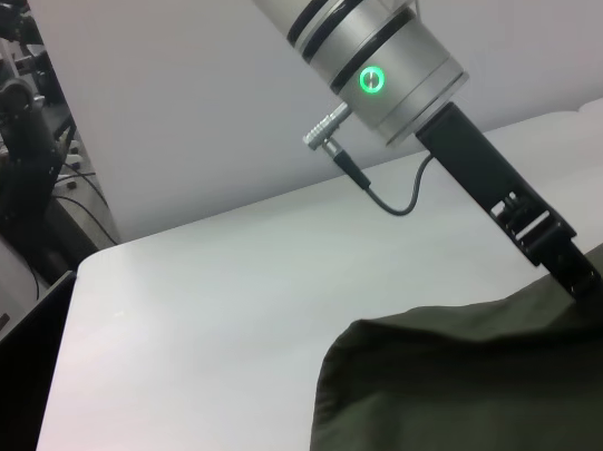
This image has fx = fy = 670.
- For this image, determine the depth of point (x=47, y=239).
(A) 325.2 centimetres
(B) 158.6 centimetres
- B
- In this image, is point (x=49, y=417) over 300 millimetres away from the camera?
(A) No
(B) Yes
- B
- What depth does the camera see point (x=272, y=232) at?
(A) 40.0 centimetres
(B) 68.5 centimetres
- B
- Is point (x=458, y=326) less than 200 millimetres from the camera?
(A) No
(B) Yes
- A
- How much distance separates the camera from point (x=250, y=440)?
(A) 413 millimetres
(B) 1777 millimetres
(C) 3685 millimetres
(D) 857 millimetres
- A
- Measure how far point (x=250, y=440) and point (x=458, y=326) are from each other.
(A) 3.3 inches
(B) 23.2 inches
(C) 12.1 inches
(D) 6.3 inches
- D
